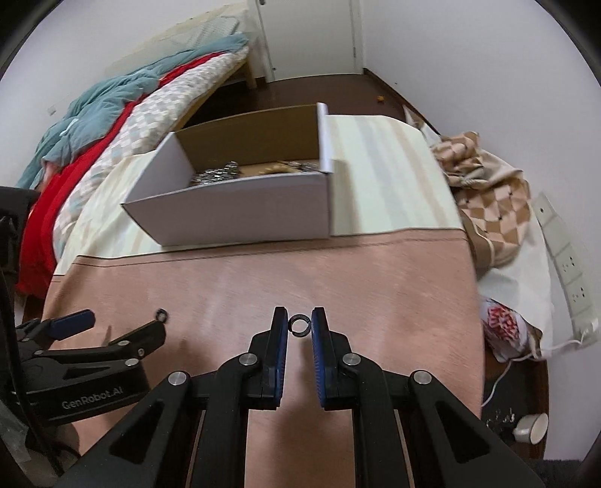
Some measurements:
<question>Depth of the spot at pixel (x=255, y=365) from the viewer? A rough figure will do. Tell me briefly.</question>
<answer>Around 0.08 metres.</answer>
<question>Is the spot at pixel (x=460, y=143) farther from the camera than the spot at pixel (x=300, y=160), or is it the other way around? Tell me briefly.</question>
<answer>The spot at pixel (x=460, y=143) is the more distant one.</answer>
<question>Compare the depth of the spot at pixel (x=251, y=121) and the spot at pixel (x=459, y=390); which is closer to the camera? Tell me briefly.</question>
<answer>The spot at pixel (x=459, y=390) is nearer.</answer>
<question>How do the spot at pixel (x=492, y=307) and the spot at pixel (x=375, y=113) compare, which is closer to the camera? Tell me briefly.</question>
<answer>That's the spot at pixel (x=492, y=307).</answer>
